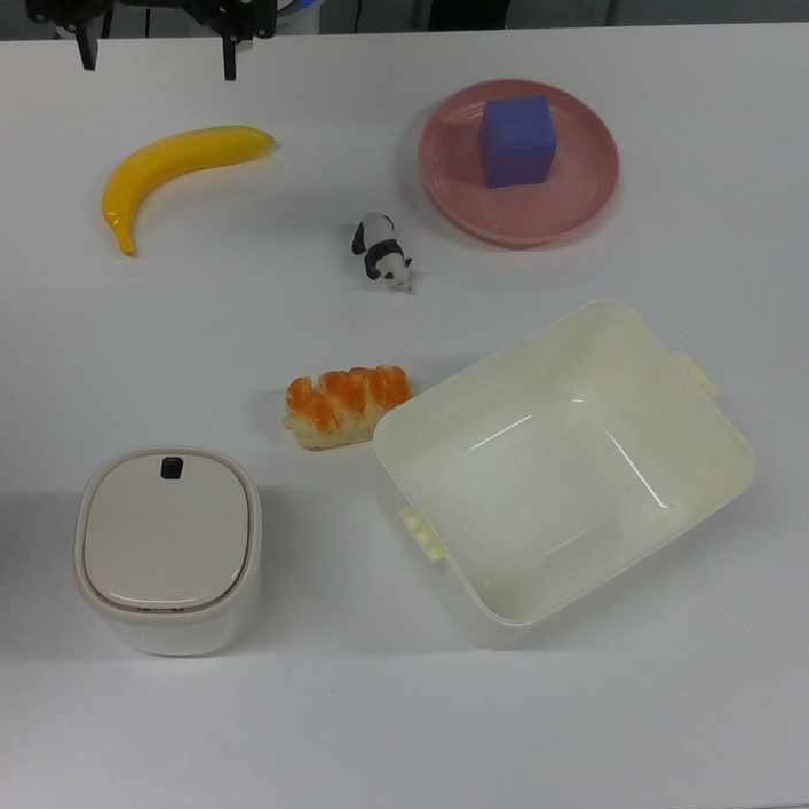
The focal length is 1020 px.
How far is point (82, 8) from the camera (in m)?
0.61
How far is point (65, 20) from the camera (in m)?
0.62
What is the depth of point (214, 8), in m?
0.61
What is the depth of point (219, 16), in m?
0.61
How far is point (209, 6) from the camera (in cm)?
60.7
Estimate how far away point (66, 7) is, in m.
0.62
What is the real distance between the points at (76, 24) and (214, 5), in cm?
8.8
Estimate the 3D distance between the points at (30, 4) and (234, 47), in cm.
12.5
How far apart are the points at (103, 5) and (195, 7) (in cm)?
5.4
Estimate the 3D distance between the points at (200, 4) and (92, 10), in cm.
6.6
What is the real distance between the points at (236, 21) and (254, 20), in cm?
1.7
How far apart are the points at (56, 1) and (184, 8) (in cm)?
8.3
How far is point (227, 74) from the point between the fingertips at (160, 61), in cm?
4.7
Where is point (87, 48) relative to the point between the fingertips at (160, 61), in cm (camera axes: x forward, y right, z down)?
-2.3, -4.3, 0.0
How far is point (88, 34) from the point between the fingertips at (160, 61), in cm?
4.9
